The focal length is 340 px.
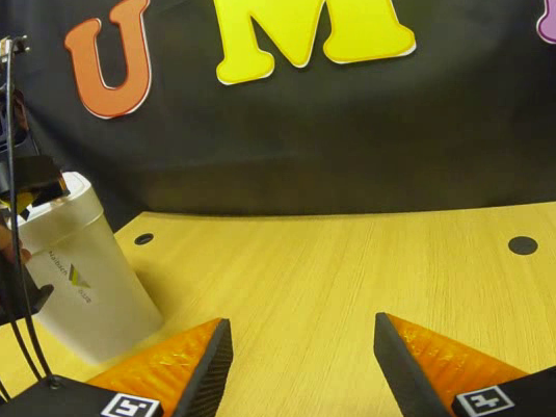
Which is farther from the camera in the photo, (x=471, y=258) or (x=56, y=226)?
(x=471, y=258)

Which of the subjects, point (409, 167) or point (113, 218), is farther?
point (113, 218)

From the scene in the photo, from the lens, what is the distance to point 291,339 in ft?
1.448

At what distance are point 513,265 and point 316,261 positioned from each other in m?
0.345

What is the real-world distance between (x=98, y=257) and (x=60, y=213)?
86mm

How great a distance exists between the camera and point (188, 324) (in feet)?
1.636

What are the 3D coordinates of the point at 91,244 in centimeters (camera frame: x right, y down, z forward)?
(-24.1, 5.9, 38.3)

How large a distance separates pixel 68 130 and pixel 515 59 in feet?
3.206

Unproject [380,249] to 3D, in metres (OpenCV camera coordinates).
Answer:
(0.185, 0.086, 0.580)

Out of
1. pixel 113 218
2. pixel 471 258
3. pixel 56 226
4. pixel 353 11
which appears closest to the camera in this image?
pixel 56 226

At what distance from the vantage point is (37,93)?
2.202 ft

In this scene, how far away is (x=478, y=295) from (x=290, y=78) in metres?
0.495

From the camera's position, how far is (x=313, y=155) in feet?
1.990

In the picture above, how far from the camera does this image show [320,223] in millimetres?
703

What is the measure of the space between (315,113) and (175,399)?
533 mm

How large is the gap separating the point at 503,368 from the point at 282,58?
0.547 meters

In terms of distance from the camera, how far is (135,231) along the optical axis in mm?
833

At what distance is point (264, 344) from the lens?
1.446 ft

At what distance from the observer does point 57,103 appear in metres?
0.708

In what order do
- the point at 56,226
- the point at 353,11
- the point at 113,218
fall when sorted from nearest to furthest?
the point at 56,226
the point at 353,11
the point at 113,218

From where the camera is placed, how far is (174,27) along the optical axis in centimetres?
52.6

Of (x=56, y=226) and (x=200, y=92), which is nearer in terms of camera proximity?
(x=56, y=226)

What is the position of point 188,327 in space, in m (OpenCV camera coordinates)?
(-0.145, 0.218, 0.495)
